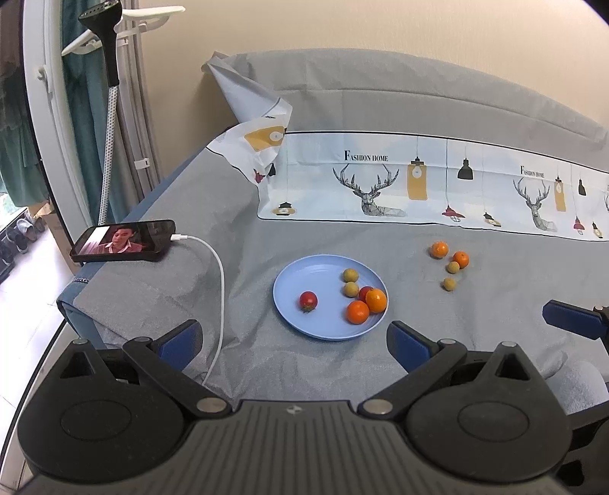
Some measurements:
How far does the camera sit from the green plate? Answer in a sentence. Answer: I can't answer that: there isn't a green plate in the photo.
Find the distance between the spot at (260, 331) and the camera. Answer in a sentence. Answer: The spot at (260, 331) is at a depth of 418 mm.
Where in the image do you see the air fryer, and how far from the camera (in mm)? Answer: There isn't an air fryer in this view.
At which pixel can you see a round blue plastic plate, and how far away, in mm? Answer: (305, 270), 527 mm
